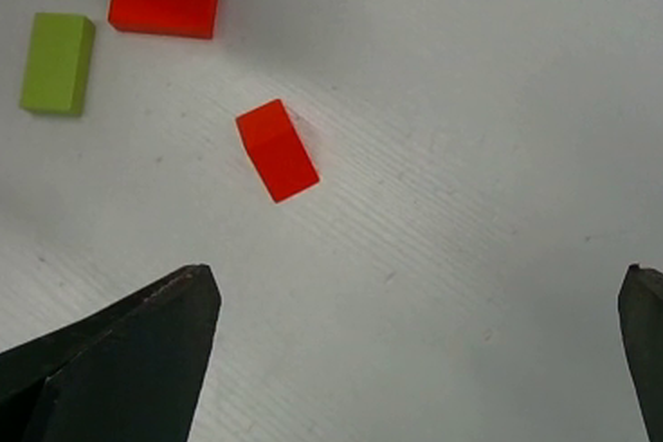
To centre the lime green block seen at [56, 55], which direction would be productive to pan, right or left?
A. right
B. left
B
Suppose a camera move to centre the lime green block seen at [56, 55] is too small. Which side of centre will the lime green block seen at [56, 55] still be on, left or right?
A. left
B. right
A
